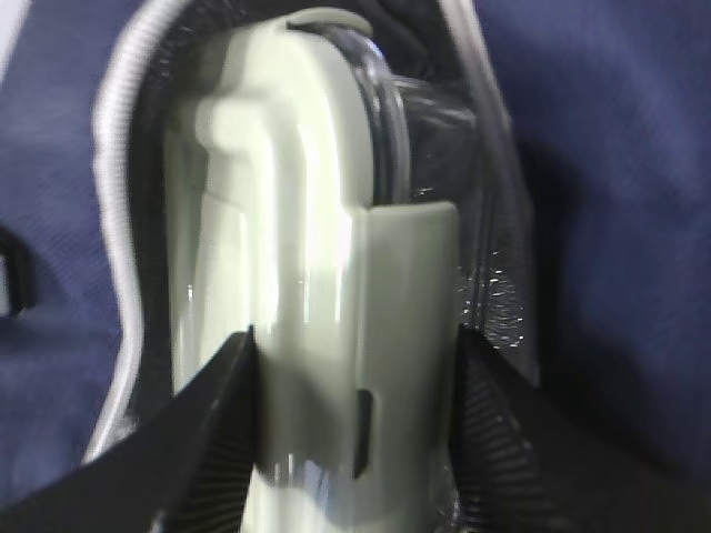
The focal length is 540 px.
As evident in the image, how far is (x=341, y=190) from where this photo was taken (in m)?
0.09

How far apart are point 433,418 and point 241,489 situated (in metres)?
0.04

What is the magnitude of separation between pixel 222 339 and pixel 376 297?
0.169 feet

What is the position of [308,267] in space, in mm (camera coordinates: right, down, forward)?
(-9, 4, 94)

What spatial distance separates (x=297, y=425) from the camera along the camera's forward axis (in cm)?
9.8

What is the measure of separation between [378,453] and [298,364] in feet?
0.07

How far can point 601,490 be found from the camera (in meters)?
0.06

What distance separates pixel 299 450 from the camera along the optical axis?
0.10m

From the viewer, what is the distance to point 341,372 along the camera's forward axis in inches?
3.64

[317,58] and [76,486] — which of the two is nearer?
[76,486]

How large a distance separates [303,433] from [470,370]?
32 millimetres

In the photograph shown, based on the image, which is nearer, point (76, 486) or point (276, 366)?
point (76, 486)

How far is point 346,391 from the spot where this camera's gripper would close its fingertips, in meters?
0.03

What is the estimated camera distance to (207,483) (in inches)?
2.85

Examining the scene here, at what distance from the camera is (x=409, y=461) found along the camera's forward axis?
9.7cm

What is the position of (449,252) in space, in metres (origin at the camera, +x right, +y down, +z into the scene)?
(0.016, 0.001, 0.095)

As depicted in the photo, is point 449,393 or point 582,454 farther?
point 449,393

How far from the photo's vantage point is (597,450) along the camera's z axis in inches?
2.87

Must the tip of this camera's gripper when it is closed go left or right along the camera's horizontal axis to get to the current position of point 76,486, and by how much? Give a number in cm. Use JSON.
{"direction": "left", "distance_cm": 3.2}

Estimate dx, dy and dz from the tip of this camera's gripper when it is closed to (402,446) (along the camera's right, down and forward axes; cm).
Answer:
(0.9, 1.0, -2.5)

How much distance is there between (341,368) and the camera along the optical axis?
92 mm

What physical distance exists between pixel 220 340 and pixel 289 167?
0.177 ft

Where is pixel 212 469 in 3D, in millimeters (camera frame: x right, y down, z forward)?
(-20, 31, 75)
